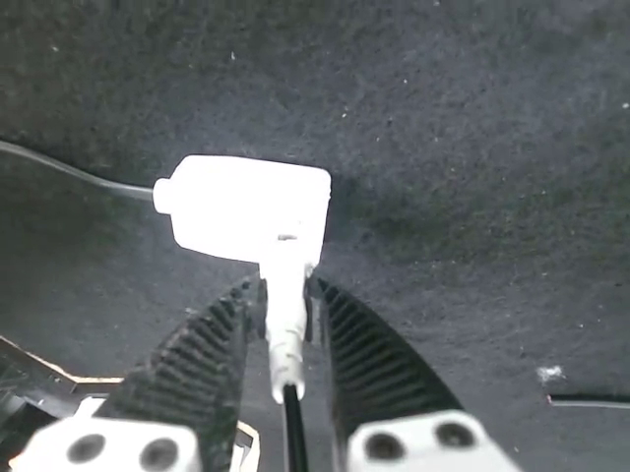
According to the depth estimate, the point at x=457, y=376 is 8 in from the camera.
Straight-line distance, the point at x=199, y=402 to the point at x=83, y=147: 4 in.
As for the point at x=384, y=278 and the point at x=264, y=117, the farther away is the point at x=384, y=278.
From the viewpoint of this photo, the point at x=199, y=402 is 3 in away.
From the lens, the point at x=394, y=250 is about 6 in away.
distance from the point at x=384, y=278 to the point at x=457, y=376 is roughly 3 in
